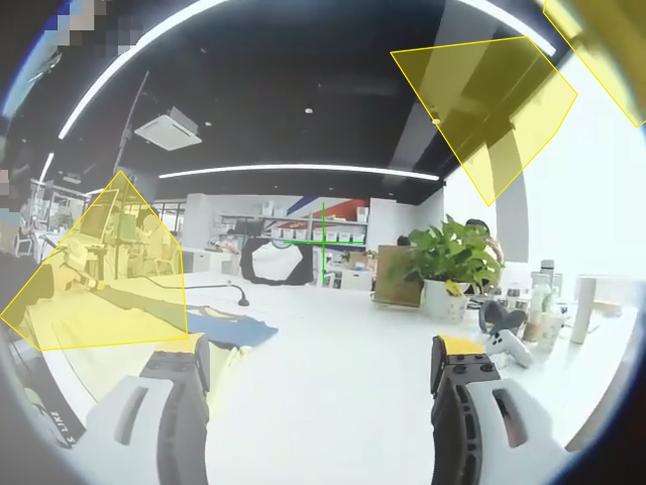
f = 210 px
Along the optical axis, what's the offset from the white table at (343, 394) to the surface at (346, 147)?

3.37 meters

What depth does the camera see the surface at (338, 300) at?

0.87 meters

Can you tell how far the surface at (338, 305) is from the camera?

0.78 meters

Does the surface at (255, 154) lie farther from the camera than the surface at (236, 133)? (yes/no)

Yes

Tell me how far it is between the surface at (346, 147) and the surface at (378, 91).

1.56 meters

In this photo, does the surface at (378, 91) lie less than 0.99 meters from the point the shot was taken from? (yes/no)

No

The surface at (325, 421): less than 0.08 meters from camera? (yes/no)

No

